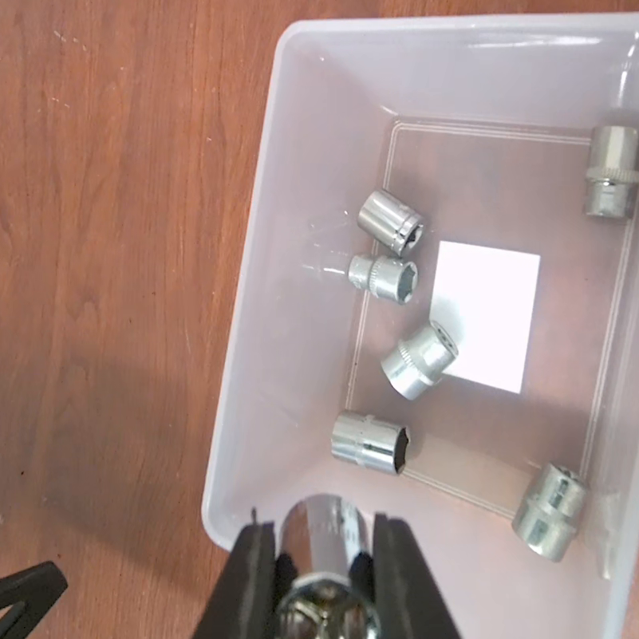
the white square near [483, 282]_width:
3.6 cm.
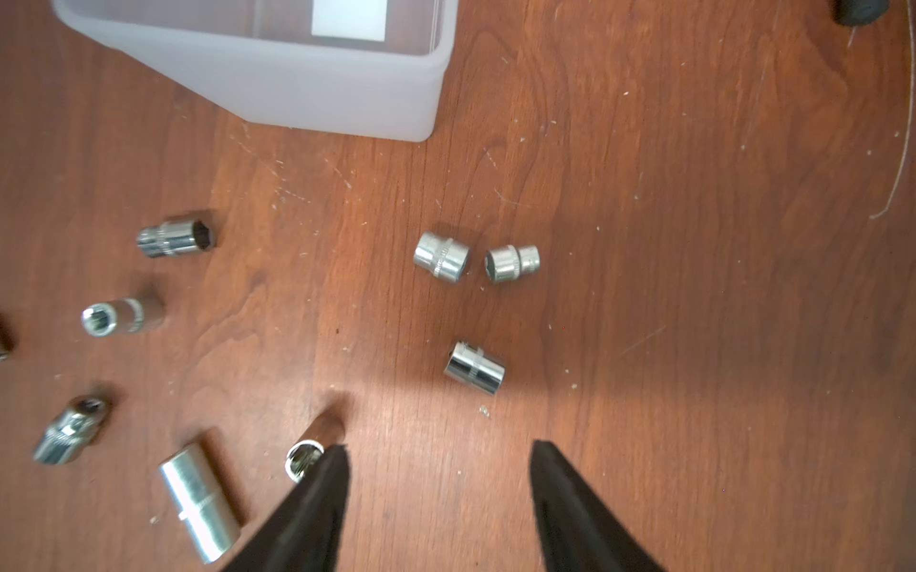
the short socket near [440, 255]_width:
2.3 cm.
